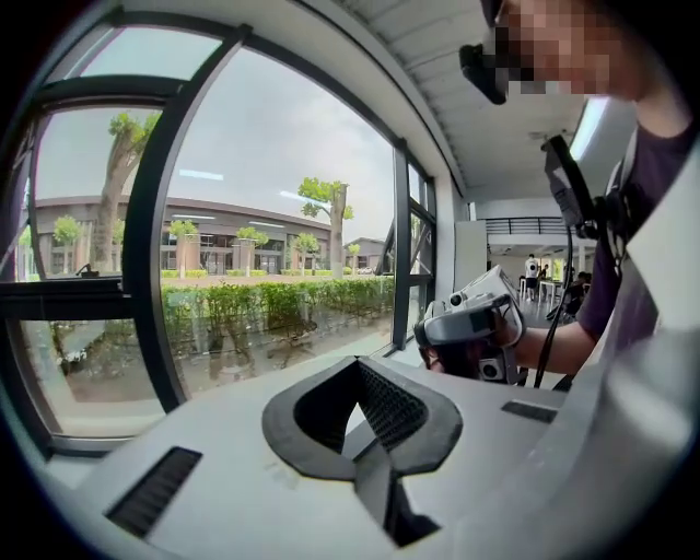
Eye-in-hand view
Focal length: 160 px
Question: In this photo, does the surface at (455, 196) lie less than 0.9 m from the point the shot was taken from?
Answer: No.

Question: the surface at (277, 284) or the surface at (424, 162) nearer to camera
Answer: surface at (277, 284)

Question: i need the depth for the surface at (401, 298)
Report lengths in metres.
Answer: 1.34

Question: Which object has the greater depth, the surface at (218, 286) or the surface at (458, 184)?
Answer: surface at (458, 184)

